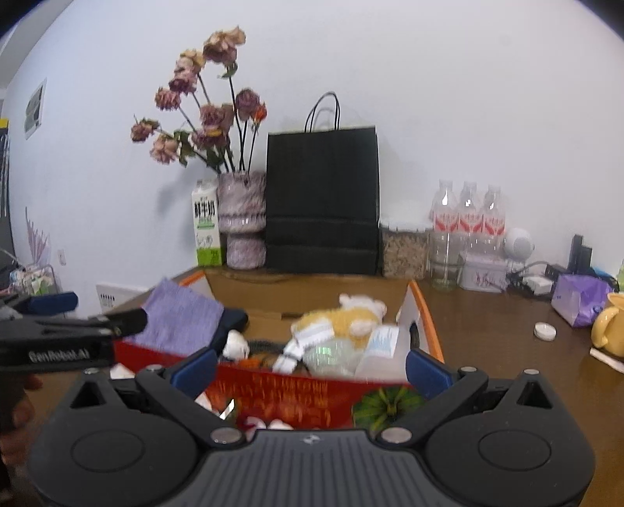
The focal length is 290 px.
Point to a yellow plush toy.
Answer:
(339, 320)

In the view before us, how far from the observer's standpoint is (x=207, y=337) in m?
0.328

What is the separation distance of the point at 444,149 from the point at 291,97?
413mm

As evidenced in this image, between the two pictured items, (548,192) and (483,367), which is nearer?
(483,367)

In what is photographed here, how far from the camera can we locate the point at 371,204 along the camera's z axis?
1.905 ft

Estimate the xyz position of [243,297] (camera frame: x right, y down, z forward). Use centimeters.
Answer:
(-11.3, 2.5, 46.1)

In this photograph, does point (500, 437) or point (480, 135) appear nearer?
point (500, 437)

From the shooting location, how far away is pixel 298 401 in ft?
0.711

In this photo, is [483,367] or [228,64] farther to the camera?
[228,64]

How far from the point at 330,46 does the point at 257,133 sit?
0.317 metres

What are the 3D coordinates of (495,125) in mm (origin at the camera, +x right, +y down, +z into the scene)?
(450, -384, 532)

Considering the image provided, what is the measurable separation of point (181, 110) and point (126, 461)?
0.985 metres

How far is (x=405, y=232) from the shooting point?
1.917ft

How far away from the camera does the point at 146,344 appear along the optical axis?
279mm

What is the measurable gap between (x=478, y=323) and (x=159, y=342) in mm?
458

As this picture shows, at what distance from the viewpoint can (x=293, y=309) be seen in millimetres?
451

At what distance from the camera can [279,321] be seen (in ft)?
1.451

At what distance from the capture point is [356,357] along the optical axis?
0.262 m
